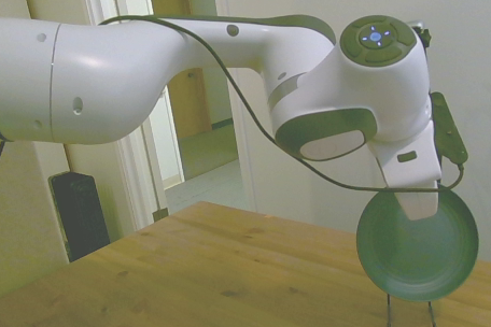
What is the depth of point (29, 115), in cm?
34.0
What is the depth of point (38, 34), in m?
0.34
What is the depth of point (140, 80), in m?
0.37
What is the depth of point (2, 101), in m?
0.33
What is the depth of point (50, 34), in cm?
34.4
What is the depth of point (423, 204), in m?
0.51
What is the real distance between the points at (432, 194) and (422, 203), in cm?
1.9
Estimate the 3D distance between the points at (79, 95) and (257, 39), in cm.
21.5
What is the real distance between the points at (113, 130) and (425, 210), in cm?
37.7
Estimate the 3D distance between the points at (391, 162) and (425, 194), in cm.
5.7
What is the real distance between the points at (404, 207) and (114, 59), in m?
0.37
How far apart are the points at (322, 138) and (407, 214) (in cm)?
18.2
